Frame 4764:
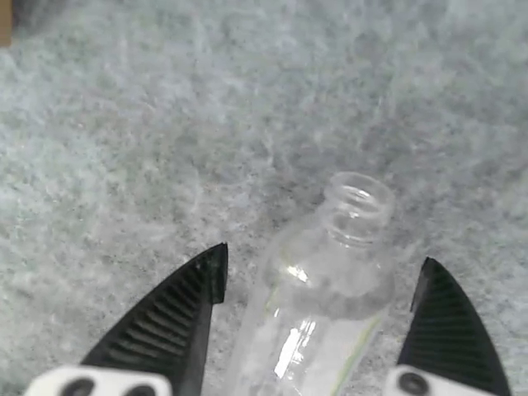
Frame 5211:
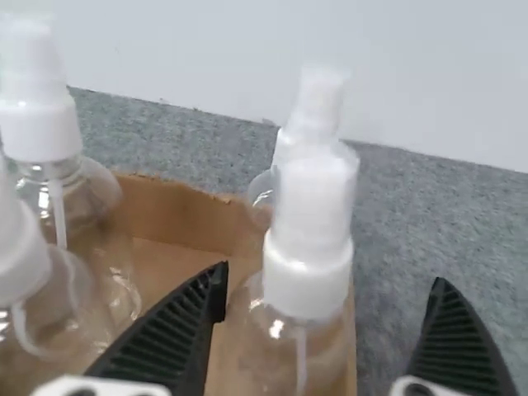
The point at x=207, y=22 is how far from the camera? approx. 28.7 centimeters
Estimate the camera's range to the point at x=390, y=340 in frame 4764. approx. 15.8 centimeters
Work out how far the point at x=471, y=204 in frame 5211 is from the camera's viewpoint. approx. 31.9 centimeters
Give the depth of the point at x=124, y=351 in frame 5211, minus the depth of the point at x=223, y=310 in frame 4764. -7.0 centimeters
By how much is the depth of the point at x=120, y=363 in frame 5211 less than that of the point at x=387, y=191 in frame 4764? 4.5 centimeters
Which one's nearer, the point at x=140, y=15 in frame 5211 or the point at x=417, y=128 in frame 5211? the point at x=140, y=15 in frame 5211
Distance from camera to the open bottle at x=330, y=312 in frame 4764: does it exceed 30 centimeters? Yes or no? no
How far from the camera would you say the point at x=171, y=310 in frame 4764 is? approx. 9.8 centimeters
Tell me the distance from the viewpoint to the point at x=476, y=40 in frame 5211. approx. 28.7 centimeters
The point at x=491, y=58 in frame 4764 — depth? approx. 10.6 centimeters
